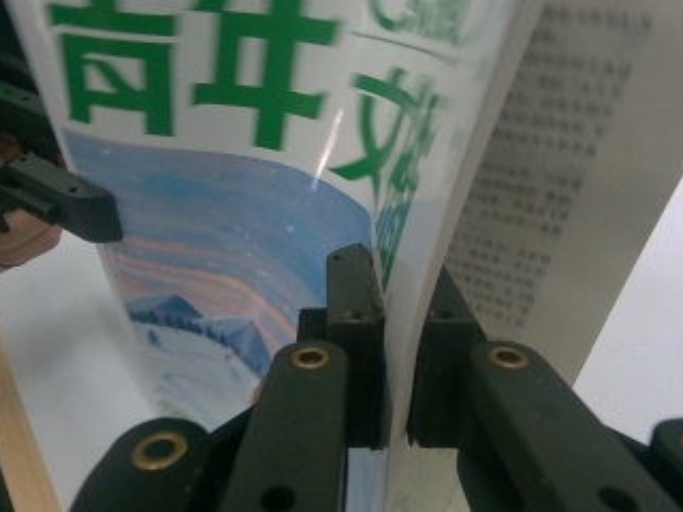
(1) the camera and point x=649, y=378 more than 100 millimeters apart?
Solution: yep
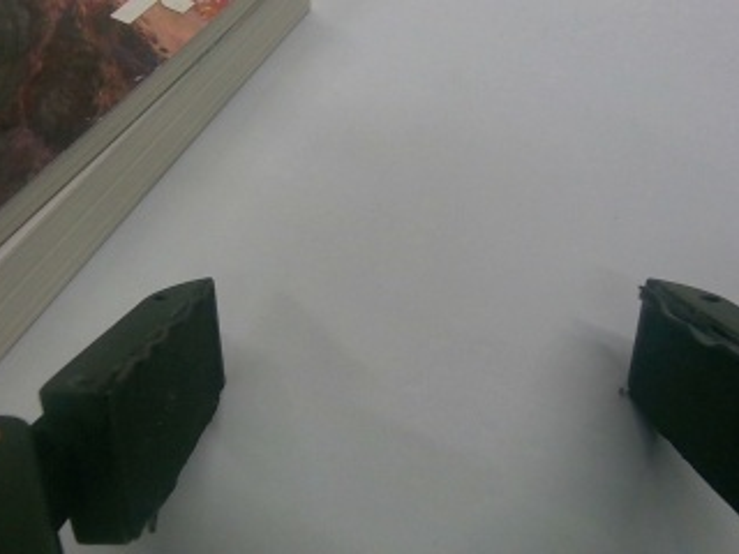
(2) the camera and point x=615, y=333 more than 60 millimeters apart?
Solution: yep
